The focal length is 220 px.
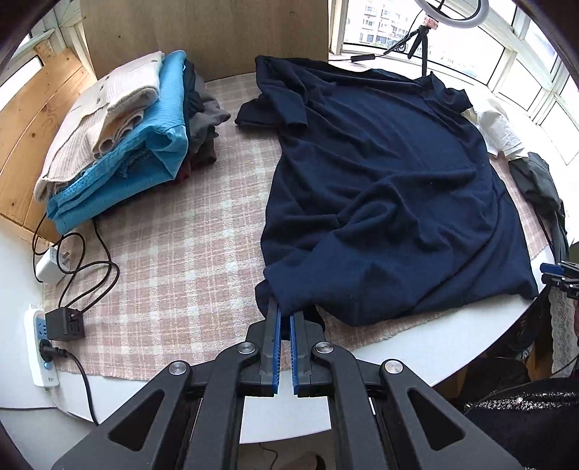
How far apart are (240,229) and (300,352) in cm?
17.6

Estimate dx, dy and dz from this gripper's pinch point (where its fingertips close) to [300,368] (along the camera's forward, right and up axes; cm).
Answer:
(-6.3, 0.5, -0.8)

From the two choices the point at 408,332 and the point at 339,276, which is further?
the point at 408,332

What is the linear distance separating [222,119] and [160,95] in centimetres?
8.5

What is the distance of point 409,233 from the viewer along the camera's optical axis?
19.4cm

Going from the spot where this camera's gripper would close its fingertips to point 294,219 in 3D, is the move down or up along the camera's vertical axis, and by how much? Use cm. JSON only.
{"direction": "up", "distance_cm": 5.7}

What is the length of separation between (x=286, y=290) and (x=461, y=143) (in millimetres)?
422

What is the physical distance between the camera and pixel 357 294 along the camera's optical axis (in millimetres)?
141

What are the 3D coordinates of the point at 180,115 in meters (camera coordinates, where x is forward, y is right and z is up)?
(0.180, -0.110, 0.132)

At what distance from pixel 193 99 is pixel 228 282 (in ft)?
0.708

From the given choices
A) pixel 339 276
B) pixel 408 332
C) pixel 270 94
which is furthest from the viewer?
pixel 270 94

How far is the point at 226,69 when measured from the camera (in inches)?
13.91

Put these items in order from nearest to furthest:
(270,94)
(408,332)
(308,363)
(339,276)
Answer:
(308,363)
(339,276)
(408,332)
(270,94)

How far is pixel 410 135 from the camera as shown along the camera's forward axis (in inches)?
11.17

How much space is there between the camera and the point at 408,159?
26.1 cm

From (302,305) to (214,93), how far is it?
0.412m

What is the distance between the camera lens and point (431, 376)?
0.542ft

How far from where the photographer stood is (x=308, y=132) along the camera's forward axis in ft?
0.881

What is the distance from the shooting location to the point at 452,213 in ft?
0.687

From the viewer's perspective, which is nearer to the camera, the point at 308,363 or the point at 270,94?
the point at 308,363

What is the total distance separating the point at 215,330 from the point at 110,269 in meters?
0.160

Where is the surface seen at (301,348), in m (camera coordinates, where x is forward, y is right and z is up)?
(0.077, 0.006, -0.039)

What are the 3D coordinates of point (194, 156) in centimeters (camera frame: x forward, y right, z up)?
(24.6, -11.7, 11.0)

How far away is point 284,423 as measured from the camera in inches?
6.25

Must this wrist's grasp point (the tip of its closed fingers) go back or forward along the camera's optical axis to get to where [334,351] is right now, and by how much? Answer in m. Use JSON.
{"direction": "back", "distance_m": 0.059}

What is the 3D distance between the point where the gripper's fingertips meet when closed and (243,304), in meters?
0.087
